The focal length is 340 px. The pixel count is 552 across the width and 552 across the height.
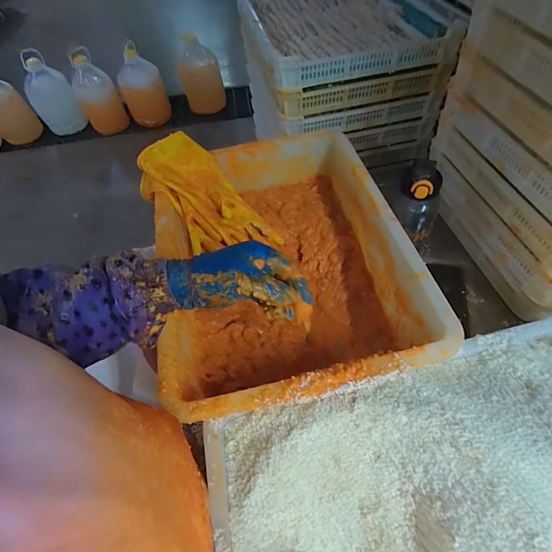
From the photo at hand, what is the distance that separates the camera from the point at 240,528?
0.360 metres

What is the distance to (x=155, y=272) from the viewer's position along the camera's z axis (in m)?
0.358

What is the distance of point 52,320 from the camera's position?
34.6cm

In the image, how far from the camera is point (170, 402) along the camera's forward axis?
411 mm

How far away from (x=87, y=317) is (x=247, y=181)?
554 mm

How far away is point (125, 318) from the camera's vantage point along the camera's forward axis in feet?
1.138

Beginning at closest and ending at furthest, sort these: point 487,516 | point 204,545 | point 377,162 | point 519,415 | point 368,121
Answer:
point 204,545 < point 487,516 < point 519,415 < point 368,121 < point 377,162

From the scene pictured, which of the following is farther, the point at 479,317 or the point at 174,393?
the point at 479,317

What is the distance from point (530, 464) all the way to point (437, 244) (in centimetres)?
50.6

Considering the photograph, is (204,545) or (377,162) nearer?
(204,545)

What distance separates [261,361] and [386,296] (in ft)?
0.813

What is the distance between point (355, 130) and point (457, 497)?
0.852 m

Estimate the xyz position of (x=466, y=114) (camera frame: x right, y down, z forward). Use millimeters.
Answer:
(368, -312, 660)

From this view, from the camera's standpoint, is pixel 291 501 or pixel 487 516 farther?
pixel 291 501

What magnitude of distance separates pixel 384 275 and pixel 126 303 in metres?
0.436

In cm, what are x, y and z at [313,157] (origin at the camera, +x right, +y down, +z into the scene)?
(8.8, -27.8, 79.9)

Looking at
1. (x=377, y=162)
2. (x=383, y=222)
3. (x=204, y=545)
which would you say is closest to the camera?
(x=204, y=545)

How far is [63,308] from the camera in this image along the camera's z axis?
34.8 cm

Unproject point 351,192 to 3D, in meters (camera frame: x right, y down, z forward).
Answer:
(0.155, -0.171, 0.700)

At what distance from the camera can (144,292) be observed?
35.5 centimetres

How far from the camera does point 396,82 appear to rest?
863 millimetres

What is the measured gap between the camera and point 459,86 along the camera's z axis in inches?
26.37

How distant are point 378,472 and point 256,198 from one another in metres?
0.586
